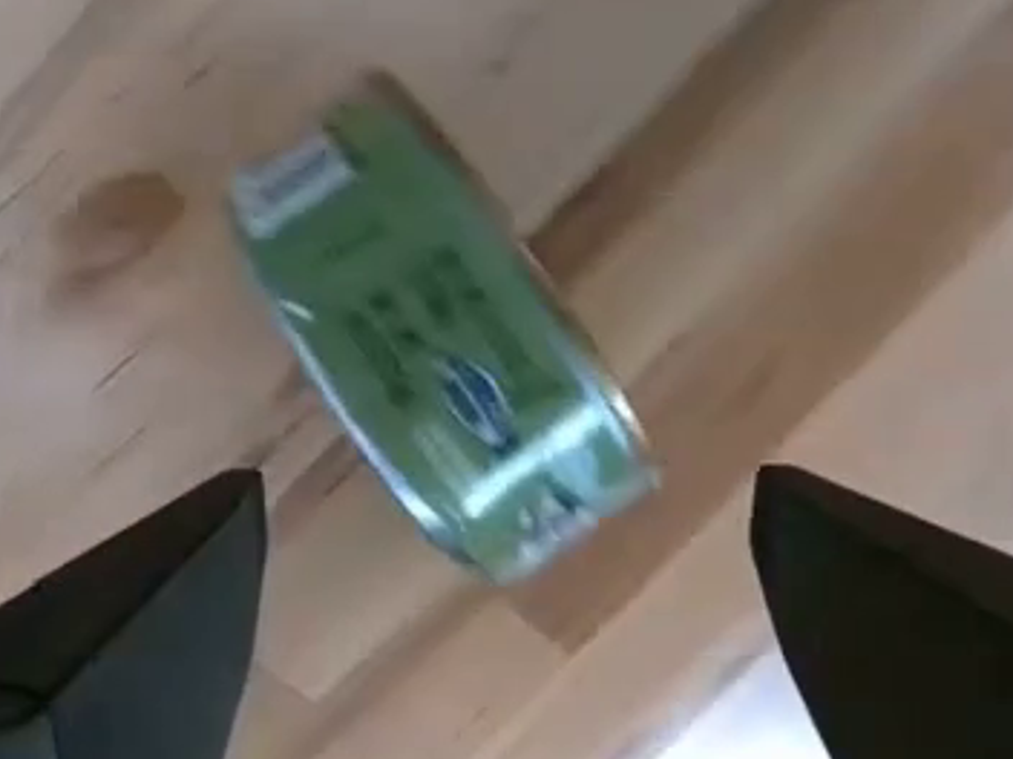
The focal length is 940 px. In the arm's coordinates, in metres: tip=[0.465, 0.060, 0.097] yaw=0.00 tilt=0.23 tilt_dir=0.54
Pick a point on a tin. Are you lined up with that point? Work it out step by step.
Tin: at (444, 389)
Where the gripper would land: (483, 457)
Error right in the picture ≈ -0.006 m
Error up in the picture ≈ 0.009 m
Picture right, in the arm's axes = (cos(yaw), sin(yaw)) = (cos(0.00), sin(0.00)) = (1.000, 0.000)
Picture up, in the arm's axes = (-sin(yaw), cos(yaw)) = (0.000, 1.000)
Move = error right · picture right + error up · picture up = -0.006 · (1.000, 0.000) + 0.009 · (0.000, 1.000) = (-0.006, 0.009) m
New position = tip + move = (0.465, 0.060) + (-0.006, 0.009) = (0.459, 0.069) m
Distance to move = √((-0.006)² + 0.009²) = 0.011 m
Lined up (within 0.02 m)? 0.011 < 0.02, so yes
